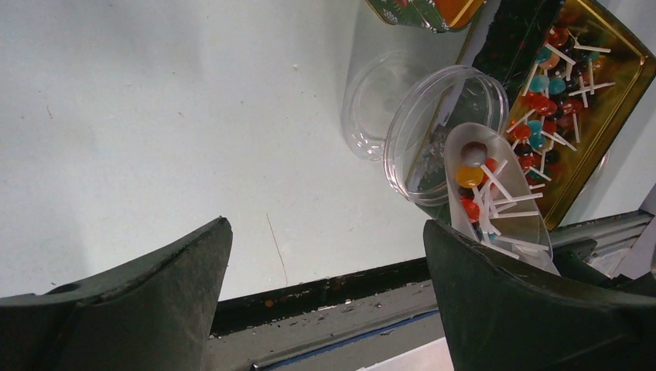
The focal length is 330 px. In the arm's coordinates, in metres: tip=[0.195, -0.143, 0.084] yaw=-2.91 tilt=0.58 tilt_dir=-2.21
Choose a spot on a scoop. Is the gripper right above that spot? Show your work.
Scoop: pixel (495, 193)
Spot straight below the gripper: (269, 159)
Error right in the image ≈ 0.097 m
Error up in the image ≈ -0.003 m
Image right, in the arm's axes = (cos(yaw), sin(yaw)) = (cos(-2.91), sin(-2.91)) = (-0.973, -0.230)
Image up, in the arm's axes = (-sin(yaw), cos(yaw)) = (0.230, -0.973)
Move = error right · image right + error up · image up = 0.097 · (-0.973, -0.230) + (-0.003) · (0.230, -0.973) = (-0.095, -0.019) m
Target = tip + move = (0.195, -0.143) + (-0.095, -0.019) = (0.100, -0.162) m
Distance to move = √((-0.095)² + (-0.019)²) = 0.097 m
Lined up (within 0.02 m)? 0.097 ≥ 0.02, so no
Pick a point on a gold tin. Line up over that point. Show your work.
Gold tin: pixel (611, 85)
Spot straight below the gripper: (269, 159)
Error right in the image ≈ 0.309 m
Error up in the image ≈ 0.021 m
Image right, in the arm's axes = (cos(yaw), sin(yaw)) = (cos(-2.91), sin(-2.91)) = (-0.973, -0.230)
Image up, in the arm's axes = (-sin(yaw), cos(yaw)) = (0.230, -0.973)
Move = error right · image right + error up · image up = 0.309 · (-0.973, -0.230) + 0.021 · (0.230, -0.973) = (-0.296, -0.092) m
Target = tip + move = (0.195, -0.143) + (-0.296, -0.092) = (-0.101, -0.235) m
Distance to move = √((-0.296)² + (-0.092)²) = 0.310 m
Lined up to begin with (within 0.02 m)? 0.310 ≥ 0.02, so no
